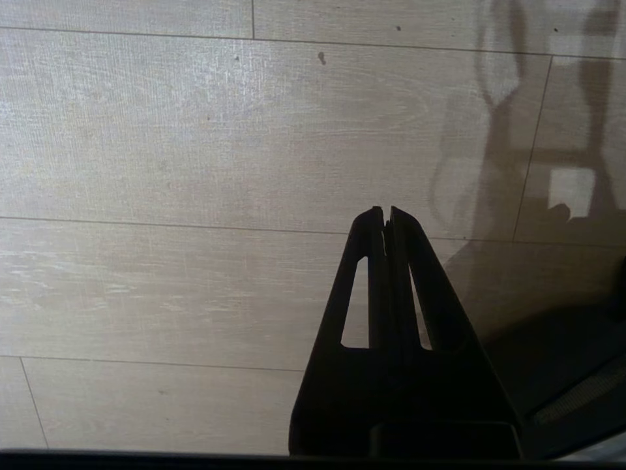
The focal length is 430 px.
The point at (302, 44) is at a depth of 41 cm.
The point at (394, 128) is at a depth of 43 cm.
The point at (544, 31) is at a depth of 38 cm.
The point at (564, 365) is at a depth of 32 cm.
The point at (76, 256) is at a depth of 52 cm.
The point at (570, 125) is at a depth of 41 cm.
